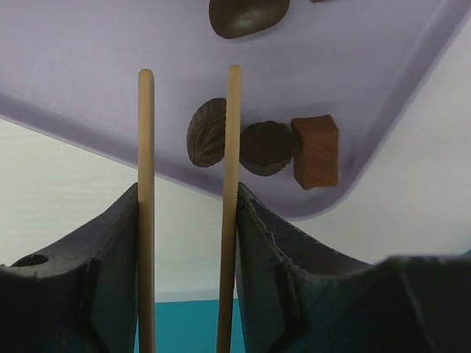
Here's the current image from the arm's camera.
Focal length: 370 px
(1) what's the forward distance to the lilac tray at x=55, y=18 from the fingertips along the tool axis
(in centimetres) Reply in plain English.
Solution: Along the gripper's pointing direction, the lilac tray at x=55, y=18 lies ahead of the fingertips by 7.6 cm.
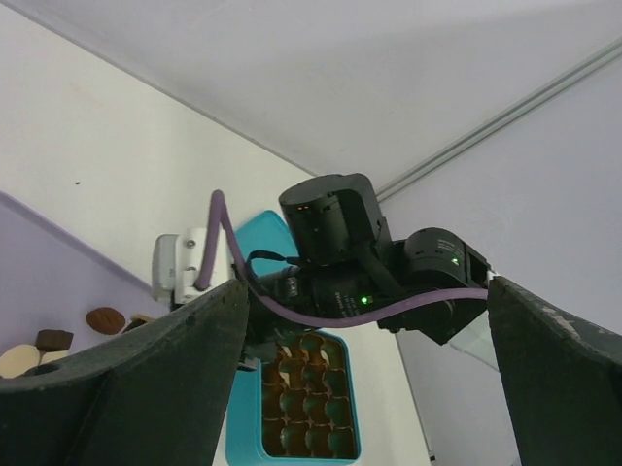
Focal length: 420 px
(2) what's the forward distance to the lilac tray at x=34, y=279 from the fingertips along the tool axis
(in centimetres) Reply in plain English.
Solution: Along the gripper's pointing direction, the lilac tray at x=34, y=279 lies ahead of the fingertips by 14.6 cm.
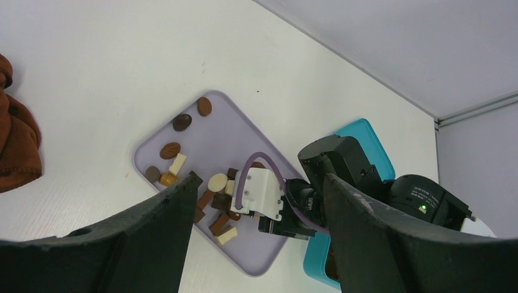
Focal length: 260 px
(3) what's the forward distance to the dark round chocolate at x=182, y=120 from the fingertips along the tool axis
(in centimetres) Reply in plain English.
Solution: Along the gripper's pointing direction, the dark round chocolate at x=182, y=120 lies ahead of the fingertips by 24.3 cm.
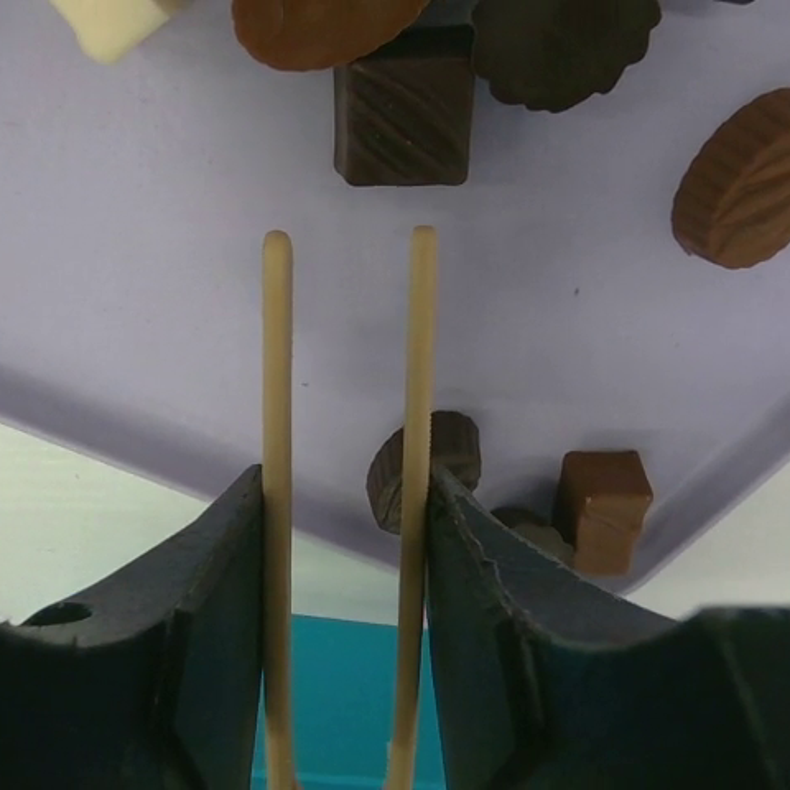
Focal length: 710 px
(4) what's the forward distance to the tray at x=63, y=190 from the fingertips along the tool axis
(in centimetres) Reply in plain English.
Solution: Along the gripper's pointing direction, the tray at x=63, y=190 lies ahead of the fingertips by 4.3 cm.
